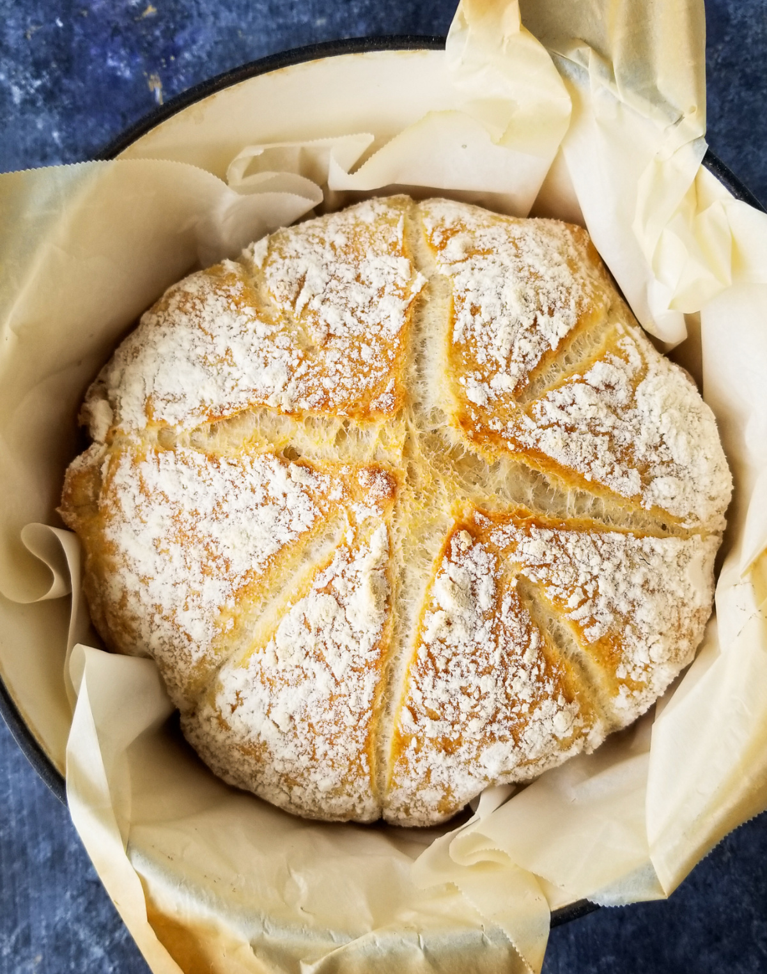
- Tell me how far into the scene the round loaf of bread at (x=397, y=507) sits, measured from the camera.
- Approx. 39.7 centimetres.
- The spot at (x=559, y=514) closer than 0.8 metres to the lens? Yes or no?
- Yes.
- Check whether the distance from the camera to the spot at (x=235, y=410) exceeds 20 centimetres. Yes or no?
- Yes.
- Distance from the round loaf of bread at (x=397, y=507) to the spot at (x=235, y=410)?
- Approx. 6.2 centimetres.
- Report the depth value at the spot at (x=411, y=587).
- Approx. 39.9 centimetres.
